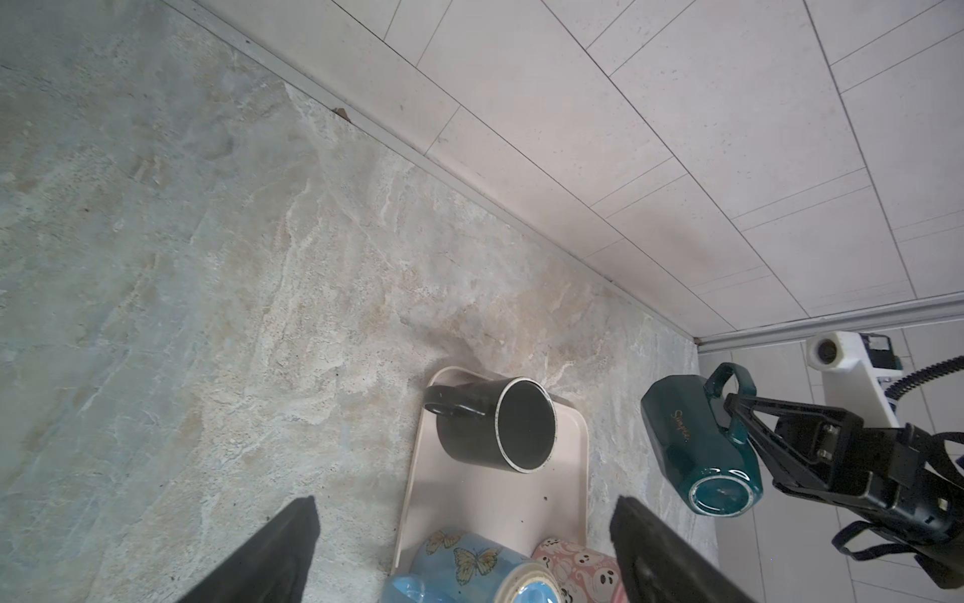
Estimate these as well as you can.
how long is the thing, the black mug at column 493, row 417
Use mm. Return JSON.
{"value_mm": 121}
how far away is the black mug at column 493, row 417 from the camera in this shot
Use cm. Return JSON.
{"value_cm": 28.8}
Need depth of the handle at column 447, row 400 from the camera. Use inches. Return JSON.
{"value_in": 11.5}
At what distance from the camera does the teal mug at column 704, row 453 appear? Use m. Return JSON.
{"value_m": 0.291}
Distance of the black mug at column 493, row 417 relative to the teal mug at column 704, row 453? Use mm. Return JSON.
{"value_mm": 186}
